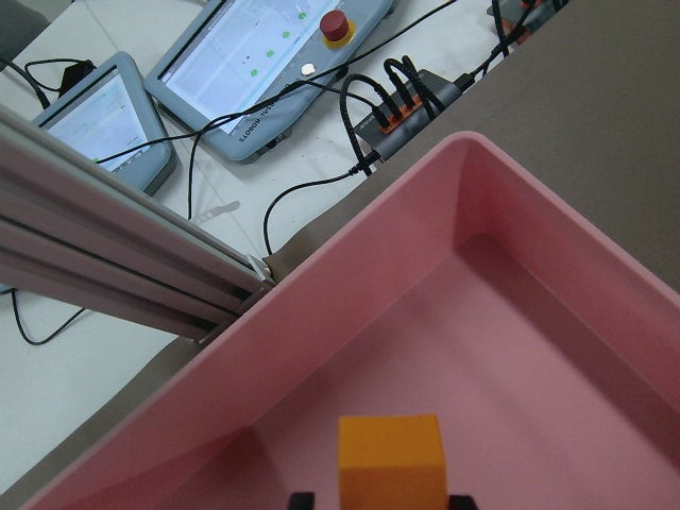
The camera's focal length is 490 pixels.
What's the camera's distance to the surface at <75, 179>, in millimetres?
It's roughly 199 millimetres from the lens.
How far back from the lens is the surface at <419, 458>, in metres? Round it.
0.13 metres, roughly.
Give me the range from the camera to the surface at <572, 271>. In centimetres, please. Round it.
25 centimetres or so.
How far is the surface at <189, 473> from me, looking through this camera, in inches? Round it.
Maybe 13 inches.
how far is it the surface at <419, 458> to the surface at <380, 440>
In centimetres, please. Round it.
About 1 centimetre.
